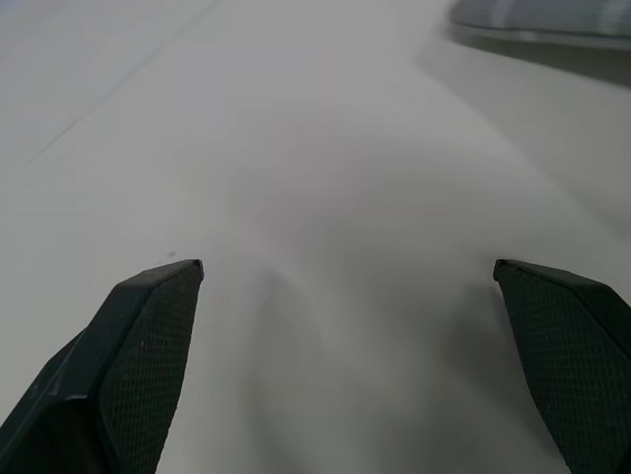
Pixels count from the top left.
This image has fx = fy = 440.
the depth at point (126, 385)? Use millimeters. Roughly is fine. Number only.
63

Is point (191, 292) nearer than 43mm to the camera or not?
No.

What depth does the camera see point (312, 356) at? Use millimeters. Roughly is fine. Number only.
121

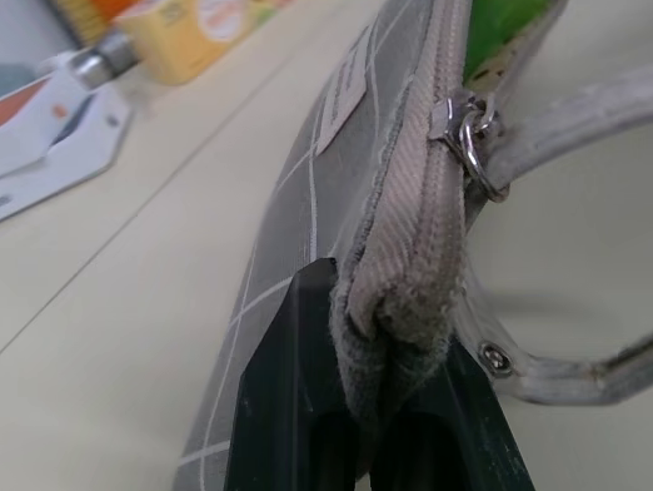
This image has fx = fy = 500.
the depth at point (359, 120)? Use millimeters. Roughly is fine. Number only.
133

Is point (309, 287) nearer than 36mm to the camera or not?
No.

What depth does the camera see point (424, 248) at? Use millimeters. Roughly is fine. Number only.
59

